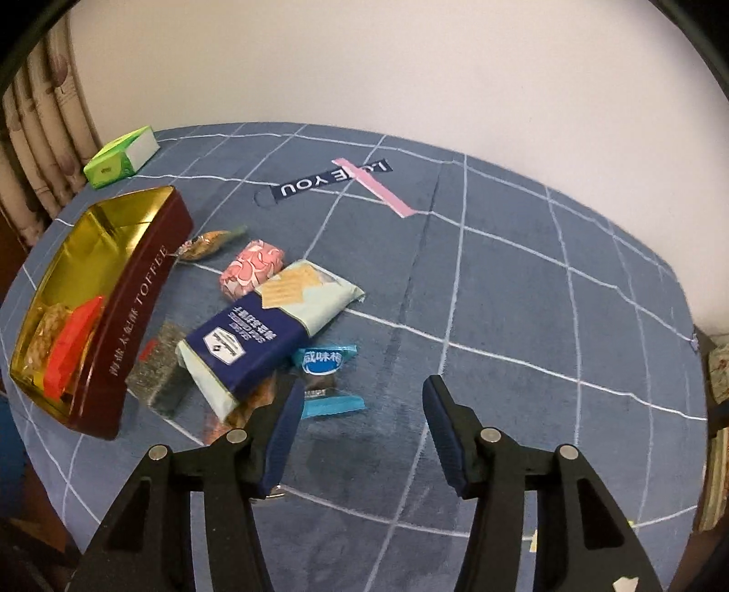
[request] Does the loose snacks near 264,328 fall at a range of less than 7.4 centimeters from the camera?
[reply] No
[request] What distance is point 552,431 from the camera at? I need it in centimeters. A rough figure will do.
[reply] Around 16 centimeters
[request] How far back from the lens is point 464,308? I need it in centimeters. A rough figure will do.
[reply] Around 21 centimeters
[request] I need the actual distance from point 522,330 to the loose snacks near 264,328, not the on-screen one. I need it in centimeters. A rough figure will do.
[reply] Around 19 centimeters
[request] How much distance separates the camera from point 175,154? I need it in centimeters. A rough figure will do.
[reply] Around 34 centimeters
